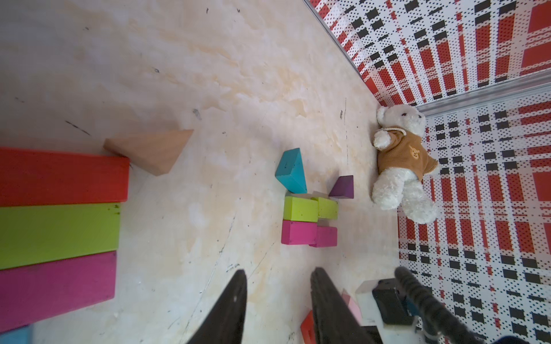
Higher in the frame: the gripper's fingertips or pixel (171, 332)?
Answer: The gripper's fingertips
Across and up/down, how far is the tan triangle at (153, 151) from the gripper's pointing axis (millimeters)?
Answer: Left 88 mm, then up 37 mm
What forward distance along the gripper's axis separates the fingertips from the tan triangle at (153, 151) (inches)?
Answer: 2.6 in
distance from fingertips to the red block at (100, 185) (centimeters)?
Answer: 12.7 cm
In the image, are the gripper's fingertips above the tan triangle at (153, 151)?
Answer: No
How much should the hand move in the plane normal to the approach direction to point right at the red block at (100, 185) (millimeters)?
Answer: Left 116 mm, then up 23 mm
